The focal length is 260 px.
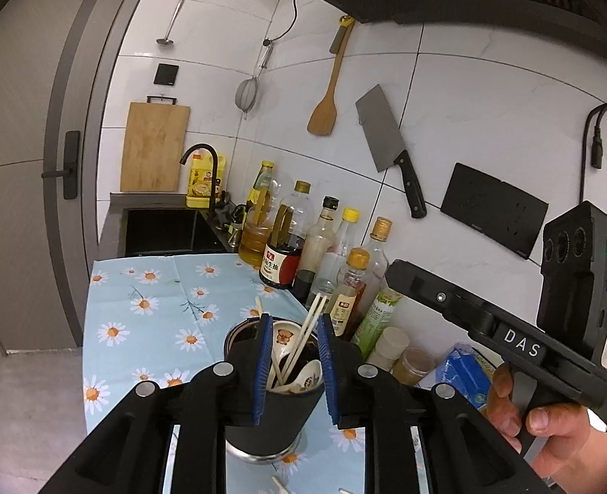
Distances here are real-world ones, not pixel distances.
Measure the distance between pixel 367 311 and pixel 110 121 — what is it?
107.9cm

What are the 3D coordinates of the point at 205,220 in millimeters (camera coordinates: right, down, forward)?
(-370, -104, 921)

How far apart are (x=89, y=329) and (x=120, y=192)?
73.9 centimetres

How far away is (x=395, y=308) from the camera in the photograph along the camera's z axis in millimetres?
460

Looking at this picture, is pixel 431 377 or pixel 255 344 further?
pixel 431 377

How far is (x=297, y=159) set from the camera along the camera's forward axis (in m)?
0.695

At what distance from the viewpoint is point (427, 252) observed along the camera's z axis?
0.410 m

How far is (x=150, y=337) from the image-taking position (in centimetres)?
36.3

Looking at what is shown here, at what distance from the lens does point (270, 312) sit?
1.749ft

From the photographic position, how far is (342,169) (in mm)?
565

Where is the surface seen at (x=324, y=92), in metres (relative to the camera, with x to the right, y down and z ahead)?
(0.057, -0.413, 0.597)

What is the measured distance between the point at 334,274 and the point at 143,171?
0.860 m

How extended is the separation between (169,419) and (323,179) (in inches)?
23.92

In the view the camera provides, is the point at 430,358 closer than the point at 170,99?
Yes

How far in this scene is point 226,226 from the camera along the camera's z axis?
86.8 cm

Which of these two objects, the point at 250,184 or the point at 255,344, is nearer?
the point at 255,344

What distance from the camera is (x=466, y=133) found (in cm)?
33.3
